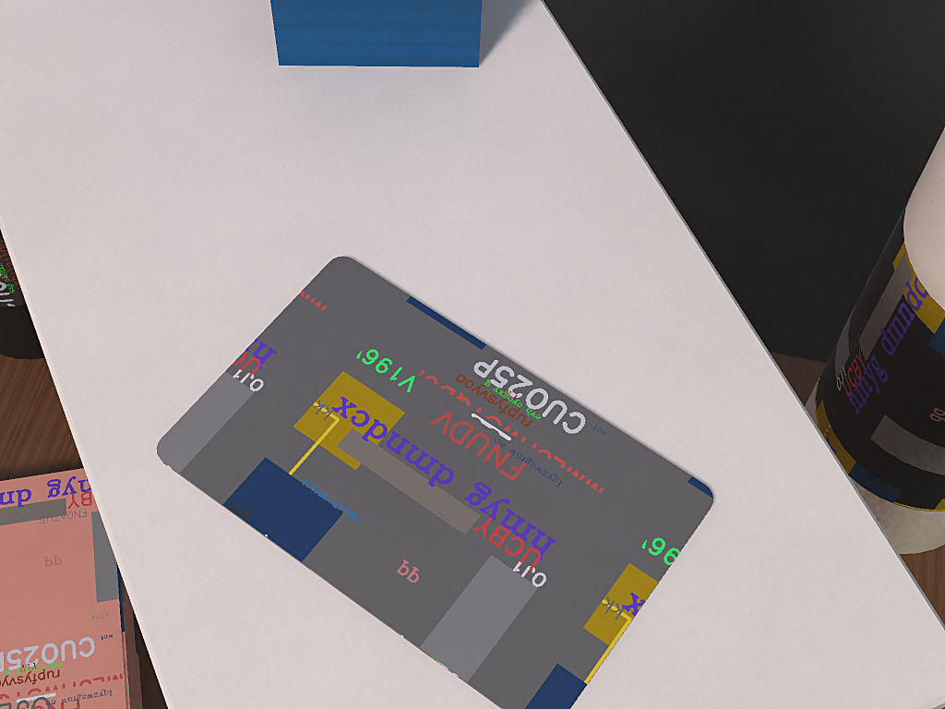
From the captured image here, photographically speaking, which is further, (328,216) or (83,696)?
(83,696)

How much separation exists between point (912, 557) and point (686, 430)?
0.310m

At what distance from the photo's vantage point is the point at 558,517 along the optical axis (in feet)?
0.799

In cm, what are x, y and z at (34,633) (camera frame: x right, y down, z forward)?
(-14.9, 9.5, 47.5)

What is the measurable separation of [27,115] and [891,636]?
0.195 m

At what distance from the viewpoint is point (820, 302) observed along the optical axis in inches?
40.38

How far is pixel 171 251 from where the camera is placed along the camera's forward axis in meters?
0.270

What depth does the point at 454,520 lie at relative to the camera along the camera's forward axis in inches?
9.55

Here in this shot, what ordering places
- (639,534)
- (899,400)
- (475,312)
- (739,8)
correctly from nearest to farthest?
1. (639,534)
2. (475,312)
3. (899,400)
4. (739,8)

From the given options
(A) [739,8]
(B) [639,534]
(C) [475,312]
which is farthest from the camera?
(A) [739,8]

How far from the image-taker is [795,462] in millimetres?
251

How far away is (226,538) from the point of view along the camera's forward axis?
241 millimetres

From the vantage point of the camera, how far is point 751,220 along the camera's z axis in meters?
0.961

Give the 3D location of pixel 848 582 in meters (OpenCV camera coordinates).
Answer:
(0.065, 0.039, 0.240)

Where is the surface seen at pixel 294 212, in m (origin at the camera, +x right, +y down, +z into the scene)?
(-0.035, -0.028, 0.275)

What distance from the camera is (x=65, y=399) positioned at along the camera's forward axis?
9.97 inches

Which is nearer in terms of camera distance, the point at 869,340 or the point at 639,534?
the point at 639,534

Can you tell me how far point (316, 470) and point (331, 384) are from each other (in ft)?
0.057

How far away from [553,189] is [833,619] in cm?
10.0

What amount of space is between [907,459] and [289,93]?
0.272m

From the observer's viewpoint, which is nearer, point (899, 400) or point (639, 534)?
point (639, 534)

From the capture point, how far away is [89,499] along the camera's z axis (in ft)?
1.642

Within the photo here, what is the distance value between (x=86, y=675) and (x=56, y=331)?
0.242 metres
